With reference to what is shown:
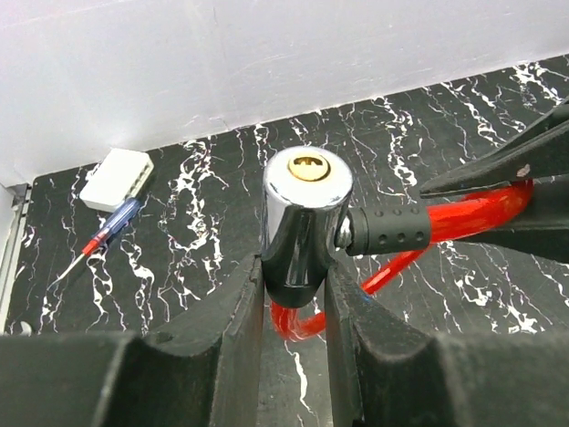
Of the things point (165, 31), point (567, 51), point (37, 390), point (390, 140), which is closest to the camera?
point (37, 390)

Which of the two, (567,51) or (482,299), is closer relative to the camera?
(482,299)

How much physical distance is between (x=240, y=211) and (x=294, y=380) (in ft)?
0.802

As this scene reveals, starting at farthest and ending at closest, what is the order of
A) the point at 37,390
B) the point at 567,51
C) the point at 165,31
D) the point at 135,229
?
the point at 567,51, the point at 135,229, the point at 165,31, the point at 37,390

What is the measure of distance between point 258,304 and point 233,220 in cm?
44.9

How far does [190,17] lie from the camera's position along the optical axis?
1.698ft

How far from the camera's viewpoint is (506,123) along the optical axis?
60.9 cm

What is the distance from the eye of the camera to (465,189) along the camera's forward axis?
17.1 cm

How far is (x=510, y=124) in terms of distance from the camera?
60.6 cm

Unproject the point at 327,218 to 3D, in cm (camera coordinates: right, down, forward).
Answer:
(1.2, 0.1, 10.7)

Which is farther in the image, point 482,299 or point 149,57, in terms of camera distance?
point 149,57

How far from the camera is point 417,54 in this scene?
2.083 ft

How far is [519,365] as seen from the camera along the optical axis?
0.031 m

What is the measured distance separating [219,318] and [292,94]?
0.600m

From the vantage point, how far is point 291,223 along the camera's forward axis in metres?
0.108

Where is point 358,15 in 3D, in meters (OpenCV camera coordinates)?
(0.107, -0.286, 0.564)

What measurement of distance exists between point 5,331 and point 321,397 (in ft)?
1.307

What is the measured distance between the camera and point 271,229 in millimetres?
116

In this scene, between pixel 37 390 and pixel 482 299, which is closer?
pixel 37 390

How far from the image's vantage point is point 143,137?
0.647 meters

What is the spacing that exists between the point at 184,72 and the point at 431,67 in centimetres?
40.6

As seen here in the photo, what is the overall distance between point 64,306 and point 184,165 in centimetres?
26.1

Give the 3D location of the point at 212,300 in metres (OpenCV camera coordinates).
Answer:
(-0.018, 0.022, 0.098)
